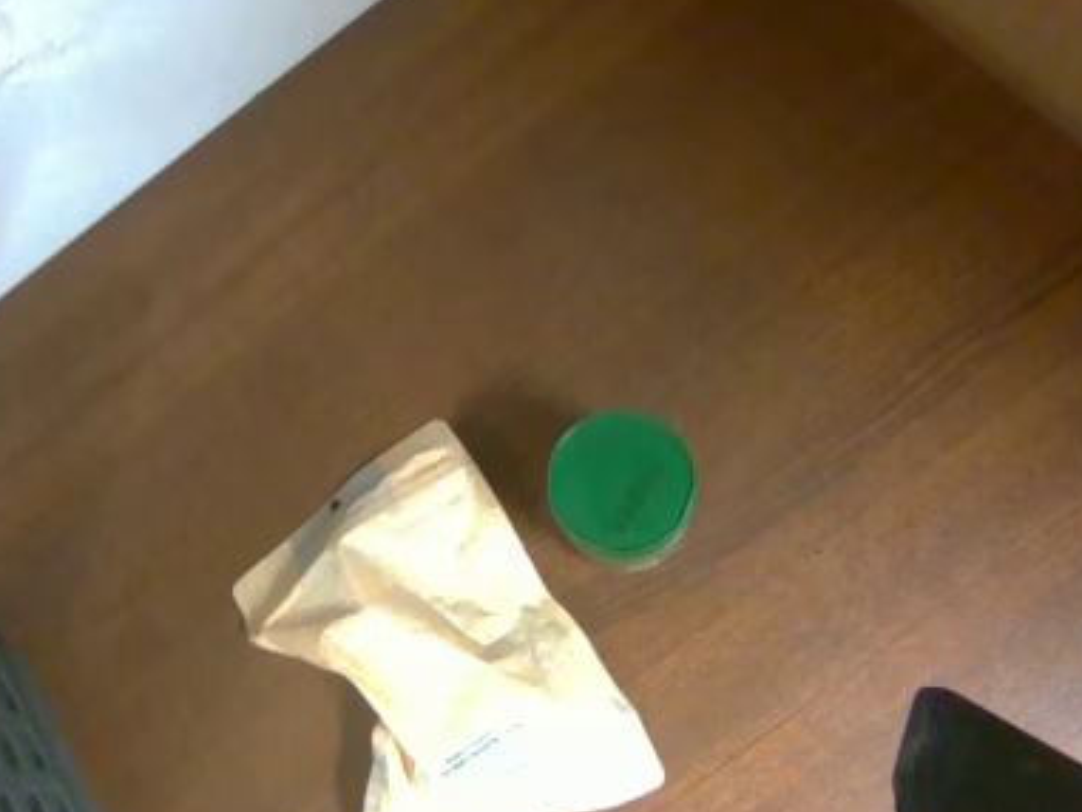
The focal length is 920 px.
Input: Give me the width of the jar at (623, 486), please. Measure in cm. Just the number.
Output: 6.7
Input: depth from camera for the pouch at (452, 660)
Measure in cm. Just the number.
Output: 44.9
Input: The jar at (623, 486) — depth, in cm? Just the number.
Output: 41.4
